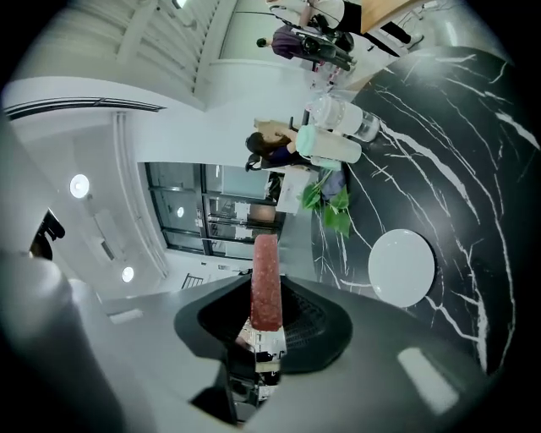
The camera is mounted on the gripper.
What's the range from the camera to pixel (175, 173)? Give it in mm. 3161 millimeters
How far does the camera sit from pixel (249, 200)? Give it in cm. 365.9 centimeters
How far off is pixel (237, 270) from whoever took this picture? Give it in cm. 489.6 centimeters
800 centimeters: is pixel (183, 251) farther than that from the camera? no
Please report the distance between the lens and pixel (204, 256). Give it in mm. 4776 millimeters
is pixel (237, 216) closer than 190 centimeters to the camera no
